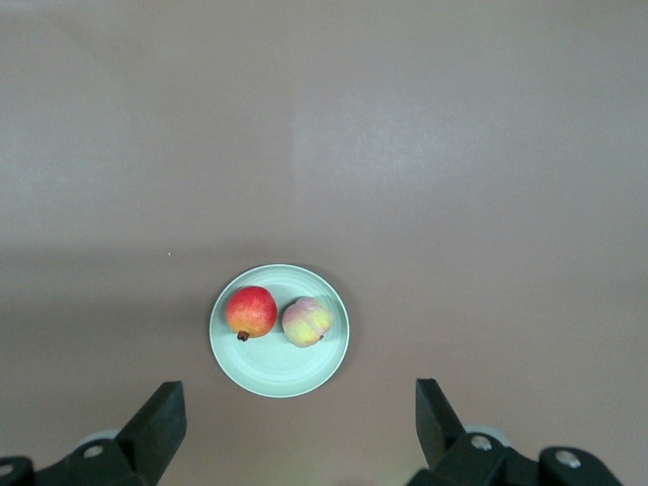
Would the pale green plate seen at <266, 365> slide through a gap that the fruit seen at <250, 313> only barely fits through?

no

Scanned at equal distance, which of the fruit seen at <250, 313> or the pale green plate seen at <266, 365> would fill fewer pixels of a time-of-flight sensor's image?

the fruit

